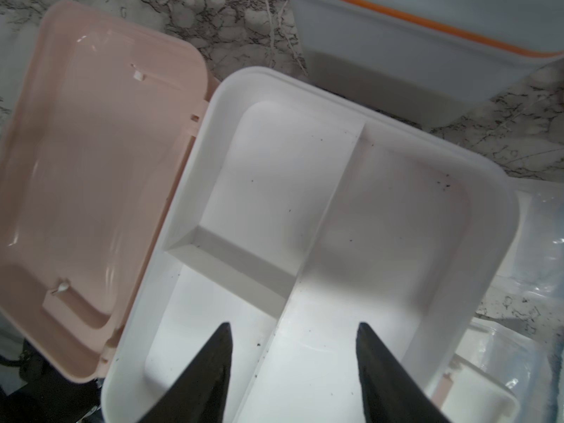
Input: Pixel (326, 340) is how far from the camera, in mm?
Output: 144 millimetres
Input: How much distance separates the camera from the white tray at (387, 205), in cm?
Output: 13.3 centimetres
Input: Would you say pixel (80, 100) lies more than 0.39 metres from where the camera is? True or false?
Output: false
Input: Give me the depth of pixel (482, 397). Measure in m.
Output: 0.115 metres
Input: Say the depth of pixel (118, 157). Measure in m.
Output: 0.193 metres
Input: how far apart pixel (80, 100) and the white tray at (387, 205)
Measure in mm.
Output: 249 millimetres
